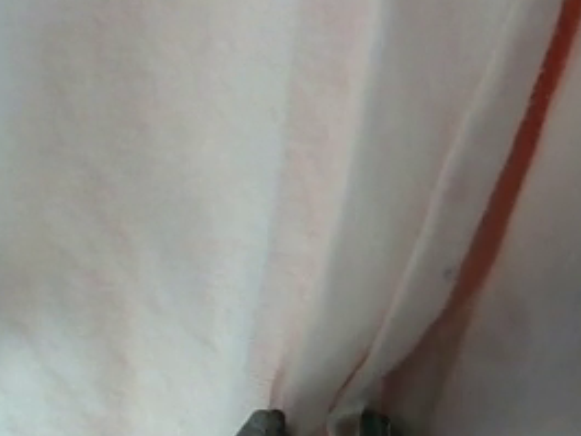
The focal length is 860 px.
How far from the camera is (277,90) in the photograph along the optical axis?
0.125m

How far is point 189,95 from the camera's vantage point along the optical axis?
13.5 cm

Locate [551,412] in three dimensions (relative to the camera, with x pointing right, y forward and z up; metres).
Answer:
(0.038, 0.120, -0.028)

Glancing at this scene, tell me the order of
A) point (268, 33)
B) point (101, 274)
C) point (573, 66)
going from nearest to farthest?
point (573, 66) < point (268, 33) < point (101, 274)

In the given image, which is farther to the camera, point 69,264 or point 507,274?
point 69,264

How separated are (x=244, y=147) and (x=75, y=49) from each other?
0.033m

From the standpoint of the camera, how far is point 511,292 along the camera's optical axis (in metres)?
0.116

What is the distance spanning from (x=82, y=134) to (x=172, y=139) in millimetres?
18

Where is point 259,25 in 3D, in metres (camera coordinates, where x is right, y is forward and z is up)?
(-0.004, 0.122, 0.026)

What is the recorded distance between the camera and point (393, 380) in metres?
0.132

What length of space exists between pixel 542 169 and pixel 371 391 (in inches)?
1.86

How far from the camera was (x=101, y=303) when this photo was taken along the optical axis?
165mm

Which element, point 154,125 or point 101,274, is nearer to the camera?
point 154,125

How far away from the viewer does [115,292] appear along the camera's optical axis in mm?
162

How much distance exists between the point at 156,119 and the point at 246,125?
0.057ft

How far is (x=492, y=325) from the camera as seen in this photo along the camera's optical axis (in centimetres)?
11.9

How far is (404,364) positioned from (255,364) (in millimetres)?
31

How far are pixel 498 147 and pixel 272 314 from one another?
52 mm

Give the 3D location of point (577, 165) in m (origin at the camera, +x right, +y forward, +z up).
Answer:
(0.035, 0.104, 0.006)

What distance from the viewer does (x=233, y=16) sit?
125 millimetres

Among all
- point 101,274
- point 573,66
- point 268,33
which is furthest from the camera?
point 101,274

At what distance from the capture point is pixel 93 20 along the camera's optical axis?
13.7 centimetres
